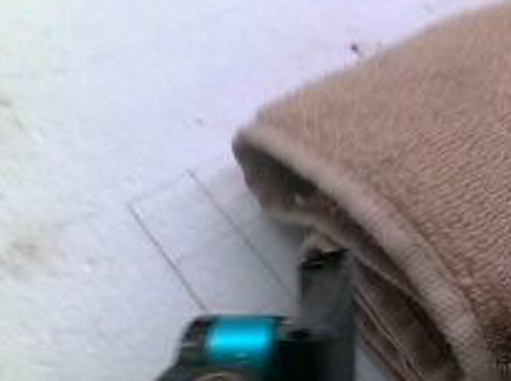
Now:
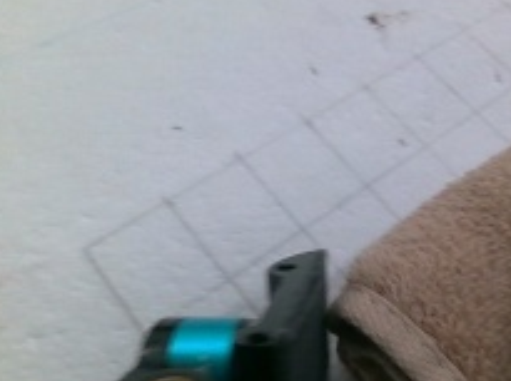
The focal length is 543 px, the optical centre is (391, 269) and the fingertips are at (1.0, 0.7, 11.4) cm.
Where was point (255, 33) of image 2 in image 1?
[262, 55]
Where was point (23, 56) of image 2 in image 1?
[83, 66]
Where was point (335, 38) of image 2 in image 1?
[325, 61]
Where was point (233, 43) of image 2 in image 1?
[244, 62]
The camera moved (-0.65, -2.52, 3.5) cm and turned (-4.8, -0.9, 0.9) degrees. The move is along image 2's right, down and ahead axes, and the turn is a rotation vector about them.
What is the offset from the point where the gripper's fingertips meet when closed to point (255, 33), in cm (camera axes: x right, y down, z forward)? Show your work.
Same point in image 1: (262, 55)
Lens distortion: small
With the camera's turn undone = (262, 55) rotated by (4.8, 0.9, -0.9) degrees = (262, 4)
Shift in y = 4 - 33 = -29 px
Pixels from centre = 4 - 269 = -265 px
Depth = (focal length * move down - pixels from centre * move ahead) / shift = (543 * (-2.52) - (-265) * 3.5) / (-29) = (-1368.36 - (-927.5)) / (-29) = -440.86 / (-29) = 15.2 cm
Right of the camera = (x - centre x) * depth / focal length = (255 - 391) * 15.2 / 543 = -3.8 cm
Down from the camera = (y - centre y) * depth / focal length = (33 - 269) * 15.2 / 543 = -6.6 cm
From the fingertips = (right, down, depth) - fingertips = (-3.8, -6.6, 15.2) - (1.0, 0.7, 11.4) = (-4.8, -7.3, 3.8) cm
If I closed now, would that point be between the fingertips? no
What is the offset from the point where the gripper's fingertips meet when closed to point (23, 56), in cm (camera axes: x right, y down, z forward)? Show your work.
Same point in image 1: (83, 66)
Lens distortion: small
With the camera's turn undone = (83, 66) rotated by (4.8, 0.9, -0.9) degrees = (80, 19)
Shift in x = 80 - 23 = 57 px
Pixels from centre = 80 - 391 = -311 px
Depth = (focal length * move right - pixels from centre * move ahead) / shift = (543 * (-0.65) - (-311) * 3.5) / 57 = (-352.95 - (-1088.5)) / 57 = 735.55 / 57 = 12.9 cm
Right of the camera: about -8.9 cm
Down from the camera: about -5.1 cm
From the fingertips = (right, down, depth) - fingertips = (-8.9, -5.1, 12.9) - (1.0, 0.7, 11.4) = (-9.9, -5.8, 1.5) cm
If I closed now, would that point be between the fingertips? no
